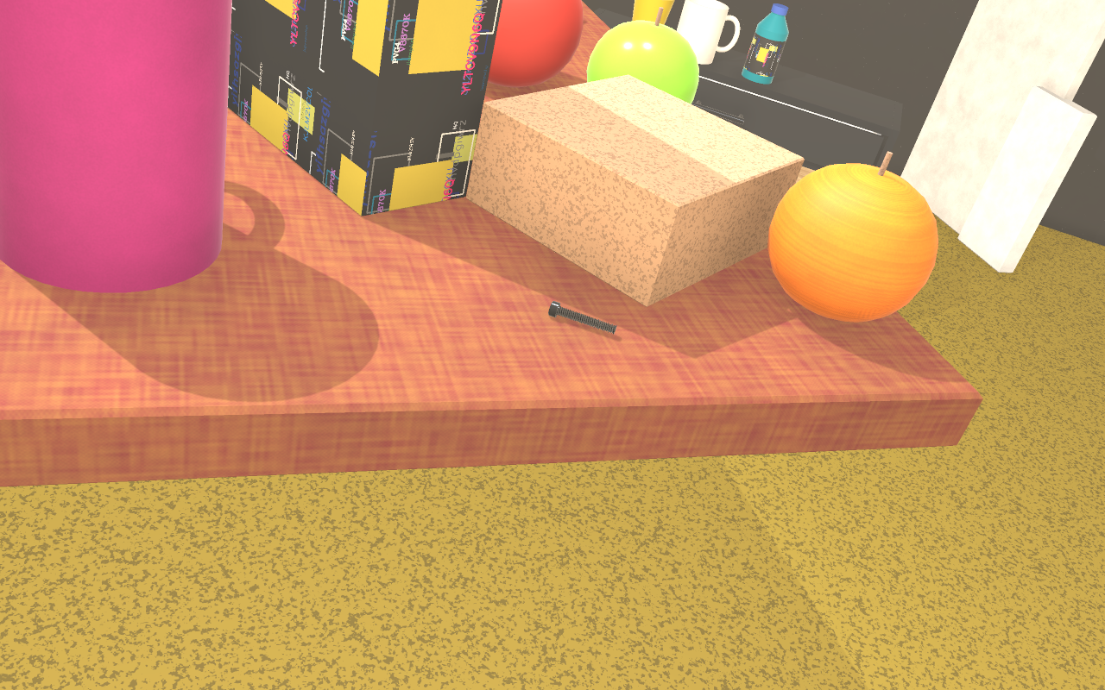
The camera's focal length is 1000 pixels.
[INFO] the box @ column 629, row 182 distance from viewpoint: 40.6 centimetres
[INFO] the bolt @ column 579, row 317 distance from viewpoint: 39.5 centimetres
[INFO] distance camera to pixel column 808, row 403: 39.1 centimetres
